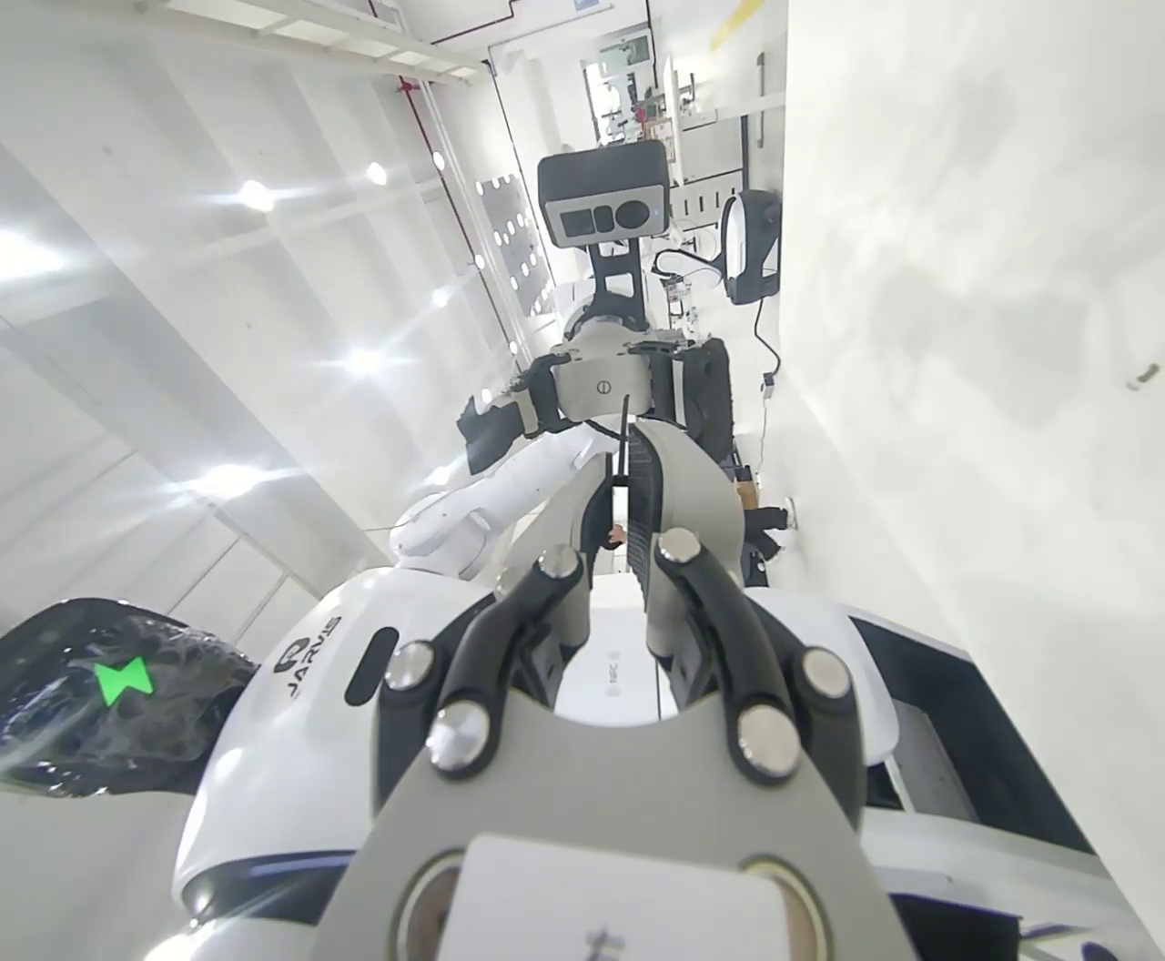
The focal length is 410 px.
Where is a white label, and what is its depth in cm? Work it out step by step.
Location: (528, 899)
Endpoints: (454, 898), (781, 898)
Size in the image = 781 - 454 = 327 px
Real size ≈ 3.6 cm
Distance = focal length · real size / size in the image = 410 · 3.6 / 327 = 4.5 cm
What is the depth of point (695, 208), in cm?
325.4
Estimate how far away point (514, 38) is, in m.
5.123
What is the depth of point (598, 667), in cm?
38.6
